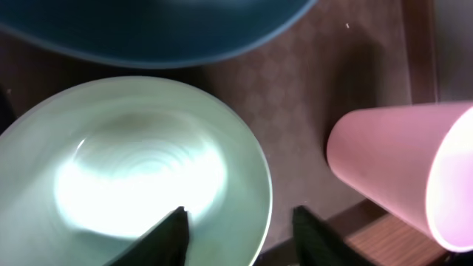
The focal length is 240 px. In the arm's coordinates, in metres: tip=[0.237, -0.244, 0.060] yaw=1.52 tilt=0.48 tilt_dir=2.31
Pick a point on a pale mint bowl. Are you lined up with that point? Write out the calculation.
Pale mint bowl: pixel (131, 148)
Spot straight below the gripper: (208, 181)
Gap right in the picture ≈ -0.040 m
Gap up in the picture ≈ 0.022 m
Picture right, in the arm's axes = (cos(yaw), sin(yaw)) = (cos(1.52), sin(1.52)) = (0.051, 0.999)
Picture up, in the arm's axes = (-sin(yaw), cos(yaw)) = (-0.999, 0.051)
Move = gap right · picture right + gap up · picture up = -0.040 · (0.051, 0.999) + 0.022 · (-0.999, 0.051) = (-0.024, -0.039) m
Target = tip + move = (0.237, -0.244) + (-0.024, -0.039) = (0.213, -0.283) m
Distance to move = √((-0.024)² + (-0.039)²) = 0.046 m
Lined up (within 0.02 m)? 0.046 ≥ 0.02, so no
